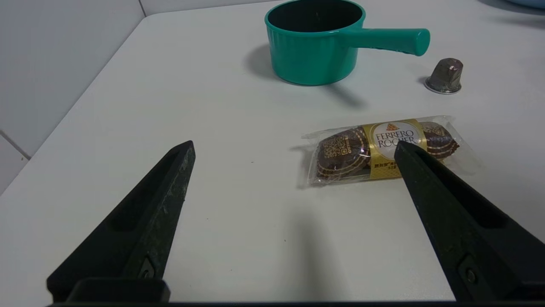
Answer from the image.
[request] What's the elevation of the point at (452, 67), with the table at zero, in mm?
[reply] 27 mm
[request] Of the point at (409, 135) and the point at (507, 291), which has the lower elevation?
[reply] the point at (409, 135)
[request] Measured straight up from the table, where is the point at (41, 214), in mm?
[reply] 0 mm
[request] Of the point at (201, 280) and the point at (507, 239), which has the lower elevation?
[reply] the point at (201, 280)
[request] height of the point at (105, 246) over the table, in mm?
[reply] 116 mm
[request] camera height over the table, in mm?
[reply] 177 mm
